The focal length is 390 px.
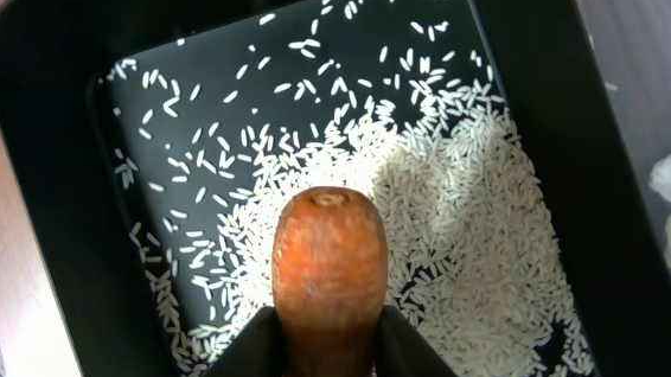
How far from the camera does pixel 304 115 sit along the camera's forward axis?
0.526 feet

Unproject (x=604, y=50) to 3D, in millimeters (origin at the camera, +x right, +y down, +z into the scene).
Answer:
(118, -61, 172)

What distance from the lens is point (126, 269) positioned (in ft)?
0.48

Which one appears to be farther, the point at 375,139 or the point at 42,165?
the point at 375,139

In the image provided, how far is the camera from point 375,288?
0.08m

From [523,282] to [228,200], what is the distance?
0.13 meters

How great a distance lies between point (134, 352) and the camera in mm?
139

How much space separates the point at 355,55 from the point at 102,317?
13.9 cm

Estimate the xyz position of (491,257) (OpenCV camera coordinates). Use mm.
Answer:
(66, 29, 164)

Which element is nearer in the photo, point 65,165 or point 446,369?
point 446,369

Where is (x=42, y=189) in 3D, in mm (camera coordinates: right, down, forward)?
(-97, 0, 123)

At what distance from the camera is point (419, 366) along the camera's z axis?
0.209 ft

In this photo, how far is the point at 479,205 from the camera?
0.540 ft

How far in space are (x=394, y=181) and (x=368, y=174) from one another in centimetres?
1.1

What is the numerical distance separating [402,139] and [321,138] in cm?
3.4

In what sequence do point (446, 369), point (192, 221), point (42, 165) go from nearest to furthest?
point (446, 369) → point (42, 165) → point (192, 221)

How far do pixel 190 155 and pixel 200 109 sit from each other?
0.02 m

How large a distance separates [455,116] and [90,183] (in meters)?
0.15

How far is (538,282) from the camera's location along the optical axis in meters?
0.17

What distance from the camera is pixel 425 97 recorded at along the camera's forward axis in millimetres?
165

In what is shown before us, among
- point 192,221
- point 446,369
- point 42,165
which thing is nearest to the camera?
point 446,369

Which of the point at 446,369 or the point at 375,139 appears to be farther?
the point at 375,139

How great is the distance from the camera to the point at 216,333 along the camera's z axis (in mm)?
154
